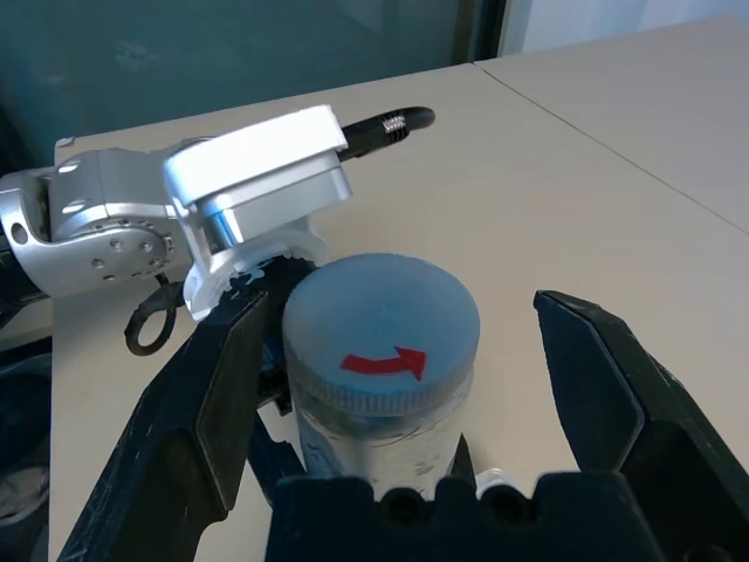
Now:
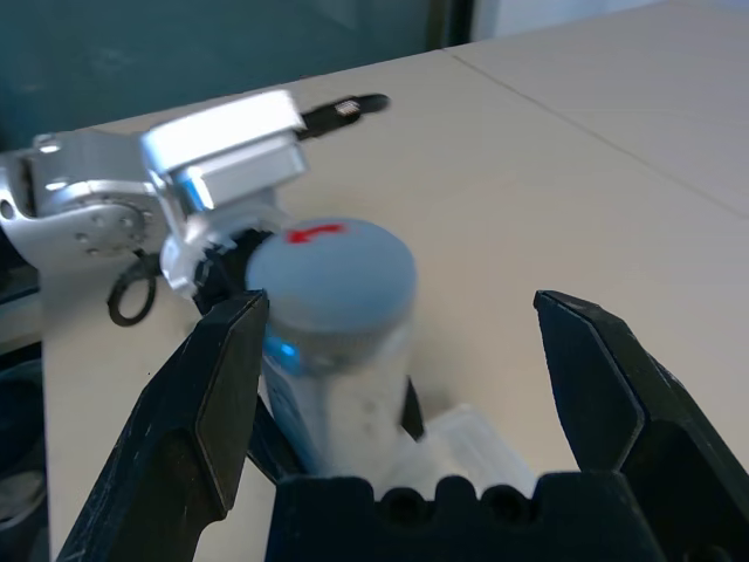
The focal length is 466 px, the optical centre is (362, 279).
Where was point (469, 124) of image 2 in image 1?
[502, 143]
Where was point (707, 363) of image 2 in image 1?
out of view
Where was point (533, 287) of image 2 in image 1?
hidden
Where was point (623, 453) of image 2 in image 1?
on the gripper
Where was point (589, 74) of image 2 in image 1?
[626, 94]
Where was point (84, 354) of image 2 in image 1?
[97, 379]
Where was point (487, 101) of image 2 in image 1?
[520, 119]
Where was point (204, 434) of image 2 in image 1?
on the gripper
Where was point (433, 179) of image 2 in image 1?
[465, 202]
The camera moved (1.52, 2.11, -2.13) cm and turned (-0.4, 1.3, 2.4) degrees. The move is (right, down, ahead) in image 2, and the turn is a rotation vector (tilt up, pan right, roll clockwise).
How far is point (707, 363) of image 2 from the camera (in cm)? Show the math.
In image 1: out of view, so can't triangulate
Depth ≈ 34.3 cm
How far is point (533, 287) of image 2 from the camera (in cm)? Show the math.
In image 1: hidden, so can't triangulate
Depth ≈ 40.3 cm
